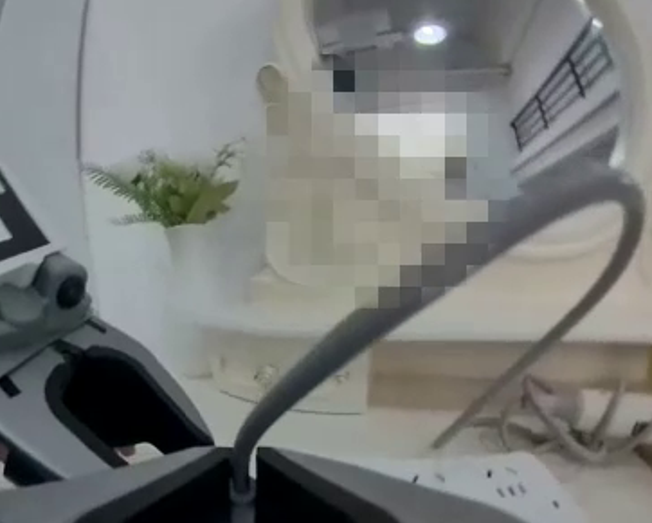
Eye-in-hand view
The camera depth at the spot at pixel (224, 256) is 40.2 centimeters.
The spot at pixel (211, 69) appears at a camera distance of 39.8 centimeters.
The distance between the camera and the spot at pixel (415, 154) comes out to 32.0 centimeters.
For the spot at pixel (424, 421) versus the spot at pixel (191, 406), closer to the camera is the spot at pixel (191, 406).
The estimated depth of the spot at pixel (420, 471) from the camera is 16.0 centimeters.
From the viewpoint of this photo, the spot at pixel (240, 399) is 25.0 centimeters away.
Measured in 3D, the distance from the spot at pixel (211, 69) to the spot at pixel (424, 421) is 56.8 centimeters.
